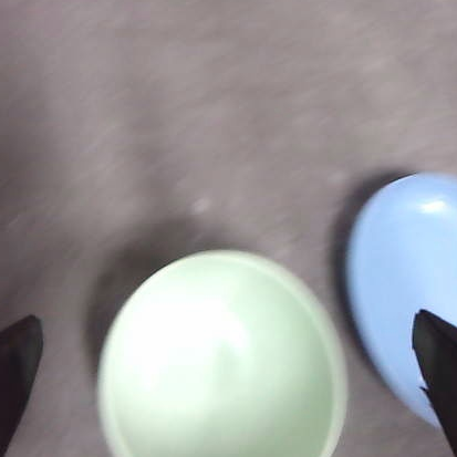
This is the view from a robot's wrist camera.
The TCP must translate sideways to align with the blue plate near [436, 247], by 169 mm to the right.
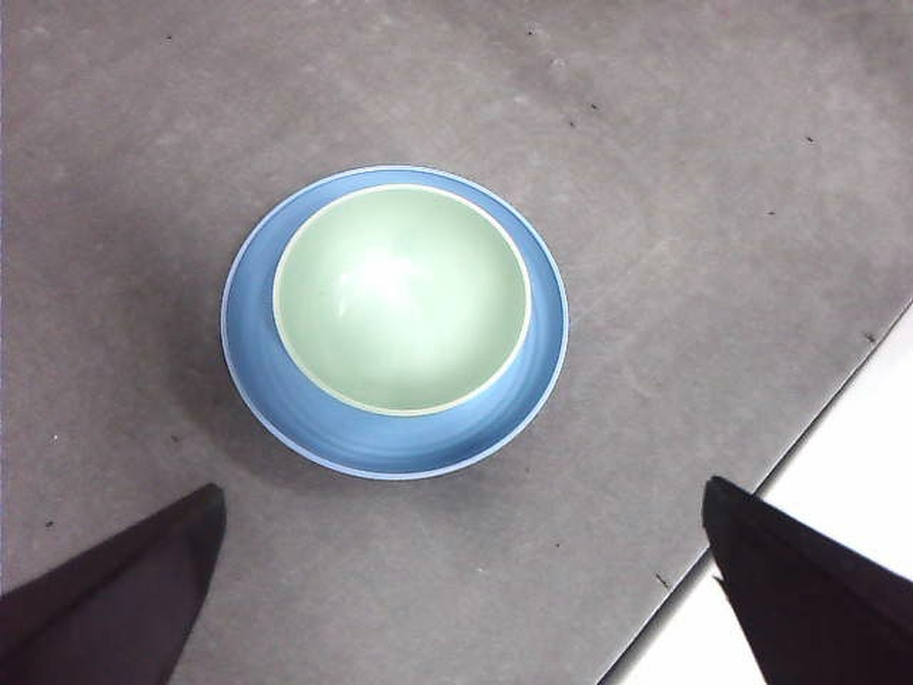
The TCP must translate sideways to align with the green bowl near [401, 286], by 42 mm to the left.
